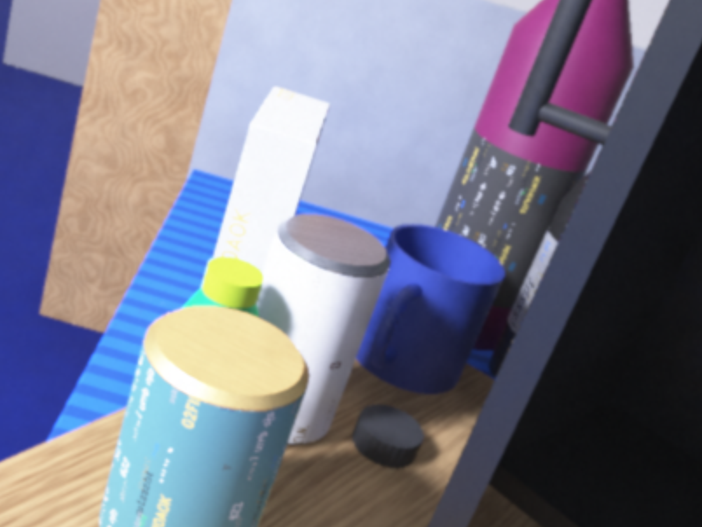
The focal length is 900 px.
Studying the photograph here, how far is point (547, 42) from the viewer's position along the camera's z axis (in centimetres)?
33.5

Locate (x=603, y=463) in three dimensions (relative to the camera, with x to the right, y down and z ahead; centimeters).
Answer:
(15.9, 12.6, 58.7)

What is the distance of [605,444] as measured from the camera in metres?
0.608

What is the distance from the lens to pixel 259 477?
0.388 m

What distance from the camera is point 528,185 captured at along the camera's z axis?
25.38 inches

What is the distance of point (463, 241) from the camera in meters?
0.652

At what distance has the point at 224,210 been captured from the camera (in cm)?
78.8

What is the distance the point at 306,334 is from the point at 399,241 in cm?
17.4

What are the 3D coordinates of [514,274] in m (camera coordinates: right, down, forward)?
(0.120, 0.008, 0.678)

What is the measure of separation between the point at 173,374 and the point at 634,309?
13.36 inches

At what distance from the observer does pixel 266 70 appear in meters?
0.877

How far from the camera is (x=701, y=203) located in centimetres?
57.5

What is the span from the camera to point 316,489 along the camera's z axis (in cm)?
49.8

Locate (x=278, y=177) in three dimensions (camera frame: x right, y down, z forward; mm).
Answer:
(-42, -50, 516)

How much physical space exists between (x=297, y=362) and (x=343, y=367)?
0.113 m
